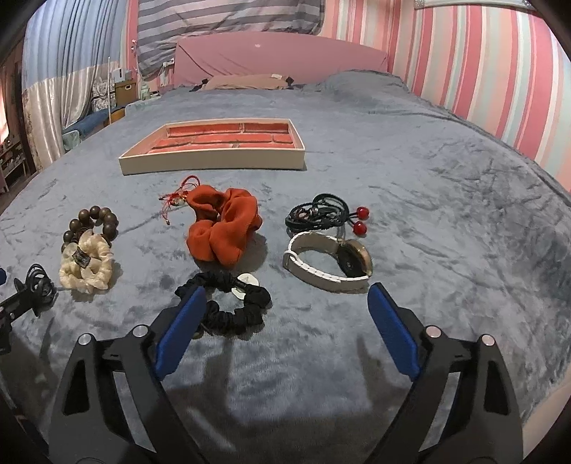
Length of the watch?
8.1 cm.
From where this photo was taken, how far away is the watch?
19.5 cm.
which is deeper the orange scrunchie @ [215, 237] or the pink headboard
The pink headboard.
